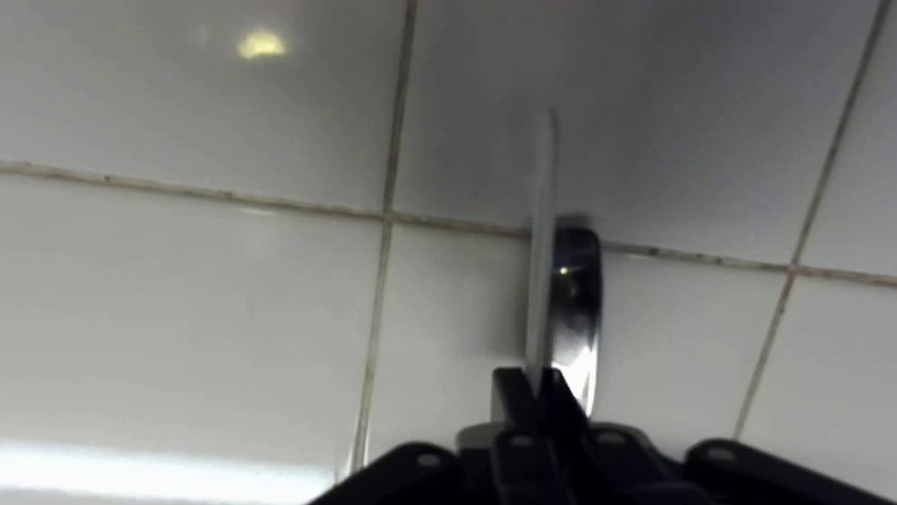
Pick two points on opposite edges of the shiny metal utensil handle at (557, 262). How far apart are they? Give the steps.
Physical size ~ 1.8 cm
Endpoints: (530, 262), (600, 264)
Apparent size = sqrt((600 - 530)**2 + (264 - 262)**2) = 70 px
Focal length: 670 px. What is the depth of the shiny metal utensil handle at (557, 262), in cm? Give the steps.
Depth = focal length * physical size / apparent size = 670 * 1.8 / 70 = 17.2 cm
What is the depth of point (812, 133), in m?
0.165
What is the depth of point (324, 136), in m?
0.162
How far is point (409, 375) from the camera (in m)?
0.185
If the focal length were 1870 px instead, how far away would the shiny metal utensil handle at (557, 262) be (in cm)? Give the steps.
Depth = focal length * physical size / apparent size = 1870 * 1.8 / 70 = 48.1 cm
